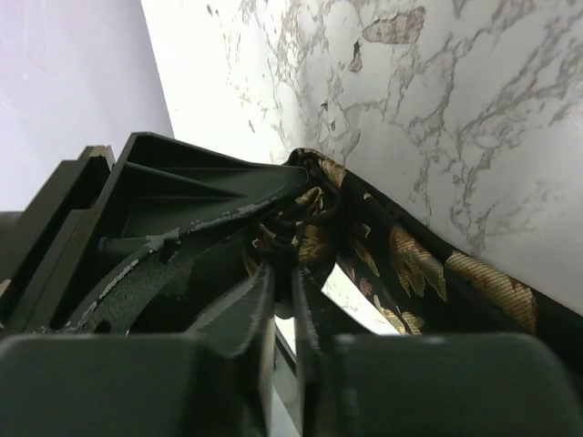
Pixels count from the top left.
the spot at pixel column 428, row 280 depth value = 0.117 metres
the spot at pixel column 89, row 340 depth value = 0.034 metres
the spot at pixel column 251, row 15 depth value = 0.189 metres
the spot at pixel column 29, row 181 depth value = 0.557 metres
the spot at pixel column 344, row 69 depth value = 0.134 metres
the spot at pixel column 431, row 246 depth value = 0.118 metres
